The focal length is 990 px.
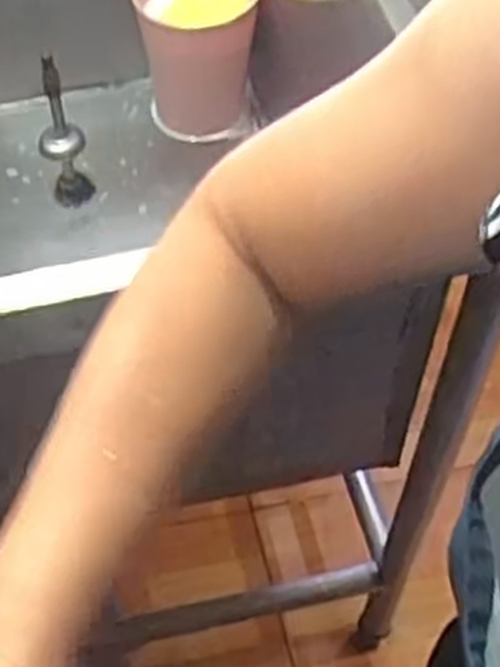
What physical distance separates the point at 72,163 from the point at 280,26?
0.31 metres

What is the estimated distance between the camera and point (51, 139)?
1176mm

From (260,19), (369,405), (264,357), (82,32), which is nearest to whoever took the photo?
(264,357)

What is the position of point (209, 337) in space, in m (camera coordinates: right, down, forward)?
(-0.017, 0.002, 0.398)

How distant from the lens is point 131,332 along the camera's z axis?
0.40m

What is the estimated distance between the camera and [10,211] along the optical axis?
48.86 inches

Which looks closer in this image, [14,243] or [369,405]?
[369,405]

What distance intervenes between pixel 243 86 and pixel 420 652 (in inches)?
31.40

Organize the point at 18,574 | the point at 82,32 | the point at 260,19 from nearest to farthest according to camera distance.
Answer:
the point at 18,574, the point at 260,19, the point at 82,32

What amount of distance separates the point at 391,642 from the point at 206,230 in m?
1.11

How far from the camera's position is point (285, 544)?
60.60 inches

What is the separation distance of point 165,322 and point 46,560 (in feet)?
0.34

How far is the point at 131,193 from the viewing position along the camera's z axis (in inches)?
49.18

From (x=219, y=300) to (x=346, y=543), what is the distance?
121.2 cm

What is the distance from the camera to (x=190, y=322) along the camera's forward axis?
395 millimetres

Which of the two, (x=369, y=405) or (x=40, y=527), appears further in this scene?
(x=369, y=405)

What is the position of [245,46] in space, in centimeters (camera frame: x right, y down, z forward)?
(-0.7, -35.3, 121.0)

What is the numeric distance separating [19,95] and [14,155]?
11.0cm

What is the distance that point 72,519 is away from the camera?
380mm

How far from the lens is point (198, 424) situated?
403 millimetres

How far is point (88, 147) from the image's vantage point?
1.26 meters

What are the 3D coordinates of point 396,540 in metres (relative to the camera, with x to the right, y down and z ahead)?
(0.165, 0.236, 1.155)

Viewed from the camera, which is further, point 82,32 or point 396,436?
point 82,32
